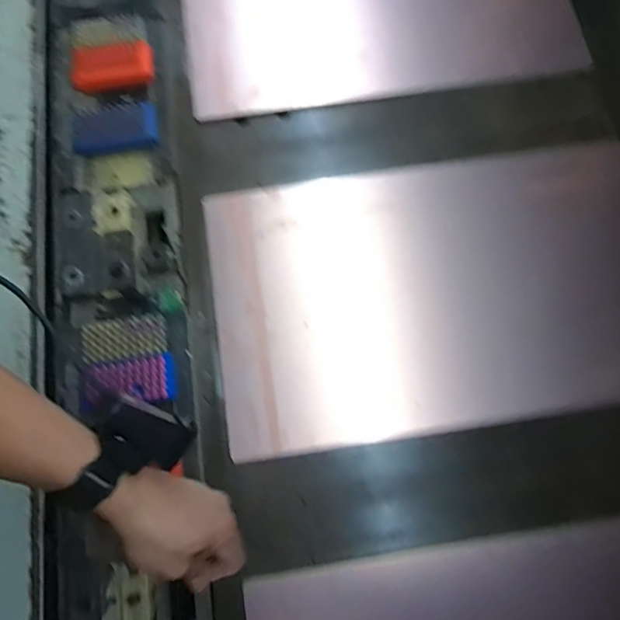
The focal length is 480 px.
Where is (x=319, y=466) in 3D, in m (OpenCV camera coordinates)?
(0.012, 0.187, 0.571)

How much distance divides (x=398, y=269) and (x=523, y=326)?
16.8 cm

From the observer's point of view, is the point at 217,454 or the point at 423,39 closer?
the point at 217,454

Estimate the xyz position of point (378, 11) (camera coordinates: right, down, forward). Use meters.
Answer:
(0.111, -0.481, 0.771)

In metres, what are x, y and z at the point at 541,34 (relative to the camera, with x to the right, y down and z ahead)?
(0.348, -0.415, 0.721)

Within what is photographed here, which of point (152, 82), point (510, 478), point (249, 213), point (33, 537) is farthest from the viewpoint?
point (152, 82)

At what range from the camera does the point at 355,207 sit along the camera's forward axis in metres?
0.644

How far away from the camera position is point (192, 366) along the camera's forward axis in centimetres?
59.9

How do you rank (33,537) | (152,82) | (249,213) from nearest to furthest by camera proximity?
(33,537) < (249,213) < (152,82)

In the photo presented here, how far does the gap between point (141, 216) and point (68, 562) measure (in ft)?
1.462

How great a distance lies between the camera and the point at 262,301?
627 mm

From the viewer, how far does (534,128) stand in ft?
2.195

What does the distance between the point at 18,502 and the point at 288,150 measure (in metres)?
0.540

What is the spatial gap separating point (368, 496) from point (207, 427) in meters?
0.208

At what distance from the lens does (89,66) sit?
69.1 centimetres

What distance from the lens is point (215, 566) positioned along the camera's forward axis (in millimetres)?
424

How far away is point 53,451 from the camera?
0.325 metres

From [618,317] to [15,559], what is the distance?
0.708 metres

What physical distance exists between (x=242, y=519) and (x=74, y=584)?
206 mm

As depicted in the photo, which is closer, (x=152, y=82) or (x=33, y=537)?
(x=33, y=537)

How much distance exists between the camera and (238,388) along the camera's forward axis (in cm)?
60.0

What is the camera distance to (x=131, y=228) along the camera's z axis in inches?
26.11

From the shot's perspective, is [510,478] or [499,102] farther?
[499,102]
